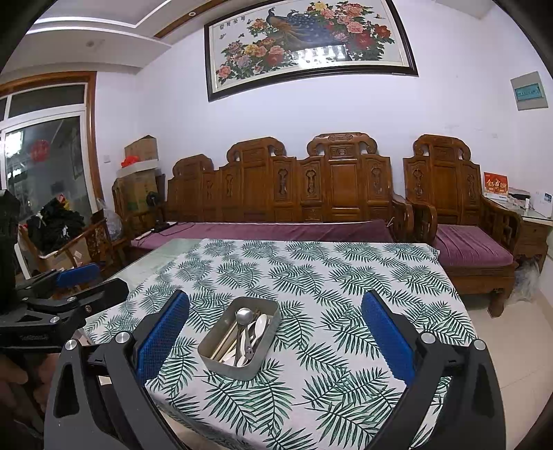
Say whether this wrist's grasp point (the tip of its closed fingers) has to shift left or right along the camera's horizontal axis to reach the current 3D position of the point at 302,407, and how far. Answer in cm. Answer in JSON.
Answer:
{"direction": "right", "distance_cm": 4.6}

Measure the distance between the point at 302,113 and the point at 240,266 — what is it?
1.28 m

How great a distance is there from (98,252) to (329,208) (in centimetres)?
167.7

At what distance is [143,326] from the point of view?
7.9 centimetres

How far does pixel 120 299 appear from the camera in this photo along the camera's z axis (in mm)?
123

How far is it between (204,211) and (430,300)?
6.156ft

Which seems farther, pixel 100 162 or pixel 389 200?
pixel 100 162

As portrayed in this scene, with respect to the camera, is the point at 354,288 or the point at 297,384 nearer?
the point at 297,384

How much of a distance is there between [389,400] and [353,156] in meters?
1.48

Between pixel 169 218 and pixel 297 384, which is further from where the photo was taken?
pixel 169 218

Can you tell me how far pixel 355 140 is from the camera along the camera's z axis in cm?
136.5

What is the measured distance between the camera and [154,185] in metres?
2.01

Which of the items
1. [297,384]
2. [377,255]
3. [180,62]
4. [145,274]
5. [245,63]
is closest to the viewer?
[297,384]

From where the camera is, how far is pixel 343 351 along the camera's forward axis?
15.19 inches

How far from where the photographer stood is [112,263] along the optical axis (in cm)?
123.2

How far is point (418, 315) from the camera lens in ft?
1.39

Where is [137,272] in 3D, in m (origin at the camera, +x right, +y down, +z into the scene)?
(-0.638, 0.181, 0.825)

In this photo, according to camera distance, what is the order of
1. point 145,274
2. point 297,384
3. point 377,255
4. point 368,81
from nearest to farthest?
1. point 297,384
2. point 377,255
3. point 145,274
4. point 368,81

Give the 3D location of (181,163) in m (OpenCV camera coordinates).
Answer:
(-0.962, -0.724, 1.962)

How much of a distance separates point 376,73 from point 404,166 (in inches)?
29.60

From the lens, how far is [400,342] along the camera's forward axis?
0.232ft

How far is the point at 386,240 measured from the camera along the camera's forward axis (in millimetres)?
1104

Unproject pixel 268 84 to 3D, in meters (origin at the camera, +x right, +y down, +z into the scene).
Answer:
(-0.054, -1.225, 1.439)

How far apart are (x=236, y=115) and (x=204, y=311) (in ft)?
5.42

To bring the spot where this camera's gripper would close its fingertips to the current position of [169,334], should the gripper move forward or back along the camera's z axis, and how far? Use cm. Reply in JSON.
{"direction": "back", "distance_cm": 4.0}

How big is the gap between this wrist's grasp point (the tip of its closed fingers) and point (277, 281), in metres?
0.56

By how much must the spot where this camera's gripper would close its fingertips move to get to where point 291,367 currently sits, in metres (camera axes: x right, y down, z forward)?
(0.032, 0.233, 0.239)
